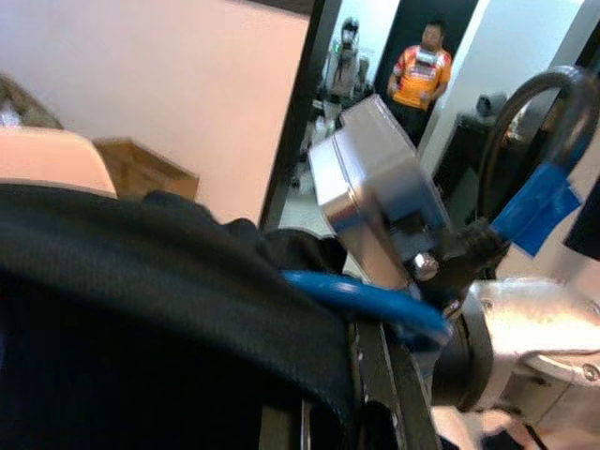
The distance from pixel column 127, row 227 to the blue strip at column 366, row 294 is 2 in.
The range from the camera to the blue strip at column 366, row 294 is 3 in.
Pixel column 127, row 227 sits 3 in from the camera.
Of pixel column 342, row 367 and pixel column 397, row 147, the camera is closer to pixel column 342, row 367.
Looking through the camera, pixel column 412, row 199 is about 4 in away.
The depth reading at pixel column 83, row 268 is 3 in.
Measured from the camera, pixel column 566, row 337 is 6 in away.
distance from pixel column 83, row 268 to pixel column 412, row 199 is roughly 3 in
